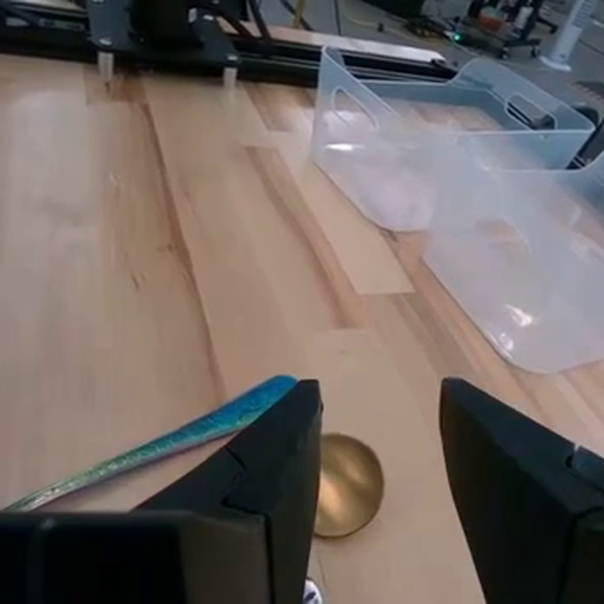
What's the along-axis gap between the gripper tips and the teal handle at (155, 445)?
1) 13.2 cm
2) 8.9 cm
2) 8.9 cm
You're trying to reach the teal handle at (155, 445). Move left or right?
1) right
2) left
2) left
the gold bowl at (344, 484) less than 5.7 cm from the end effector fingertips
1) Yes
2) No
2) No
